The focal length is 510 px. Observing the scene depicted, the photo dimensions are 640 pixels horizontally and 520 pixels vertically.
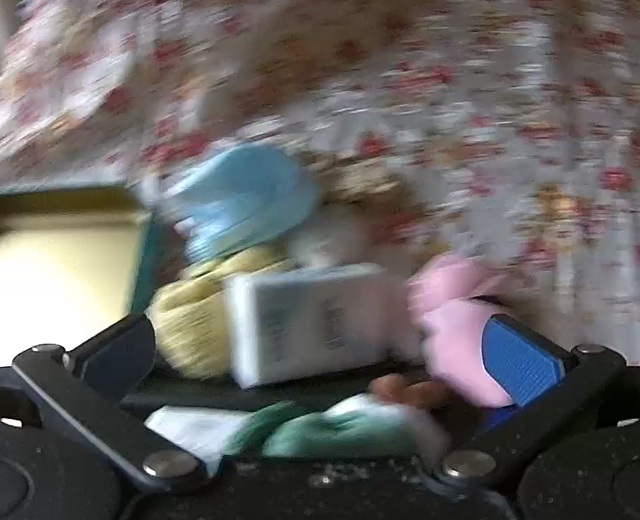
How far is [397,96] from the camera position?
37.3 centimetres

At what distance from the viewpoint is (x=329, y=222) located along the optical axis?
279 mm

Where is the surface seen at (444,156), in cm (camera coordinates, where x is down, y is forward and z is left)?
(-6.9, 33.5, -8.5)

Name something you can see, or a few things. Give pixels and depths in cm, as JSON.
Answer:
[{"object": "white tissue pack", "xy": [311, 324], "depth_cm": 23.3}]

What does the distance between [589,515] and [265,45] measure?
385 mm

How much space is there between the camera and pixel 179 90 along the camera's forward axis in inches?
14.56

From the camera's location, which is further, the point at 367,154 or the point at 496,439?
the point at 367,154

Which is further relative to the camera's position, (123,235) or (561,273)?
(123,235)

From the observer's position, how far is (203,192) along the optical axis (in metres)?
0.245

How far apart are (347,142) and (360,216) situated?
8.2 centimetres

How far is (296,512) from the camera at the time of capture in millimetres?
54

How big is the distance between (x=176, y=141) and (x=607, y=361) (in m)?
0.349

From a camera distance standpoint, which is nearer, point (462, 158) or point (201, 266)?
point (201, 266)

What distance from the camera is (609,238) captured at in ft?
0.917

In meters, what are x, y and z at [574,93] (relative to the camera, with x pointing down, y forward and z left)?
(-0.126, 0.353, -0.202)

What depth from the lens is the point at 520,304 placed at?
27.3 centimetres

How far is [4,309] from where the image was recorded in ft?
0.994

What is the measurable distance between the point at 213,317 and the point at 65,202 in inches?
6.93
